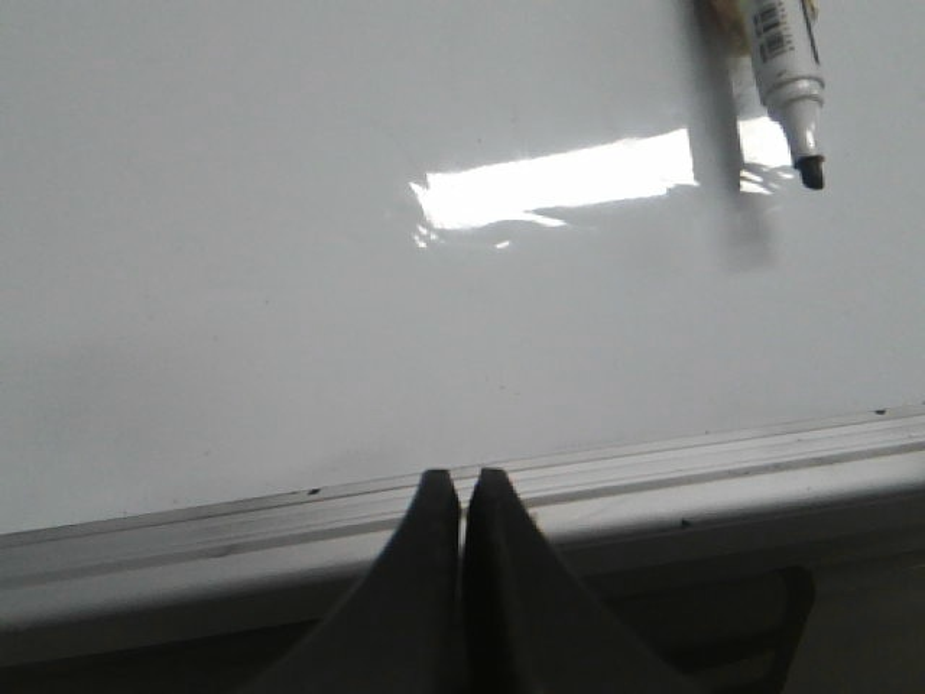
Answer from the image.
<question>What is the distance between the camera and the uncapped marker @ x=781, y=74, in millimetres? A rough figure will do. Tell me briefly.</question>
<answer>Somewhere near 223 mm.</answer>
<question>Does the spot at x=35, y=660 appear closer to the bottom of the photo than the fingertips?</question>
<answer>Yes.</answer>
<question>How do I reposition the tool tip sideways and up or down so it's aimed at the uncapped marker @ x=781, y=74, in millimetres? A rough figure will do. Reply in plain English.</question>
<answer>Needs 101 mm to the right and 64 mm up to point at the uncapped marker @ x=781, y=74.</answer>
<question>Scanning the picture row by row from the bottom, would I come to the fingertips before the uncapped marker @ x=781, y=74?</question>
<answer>Yes.</answer>
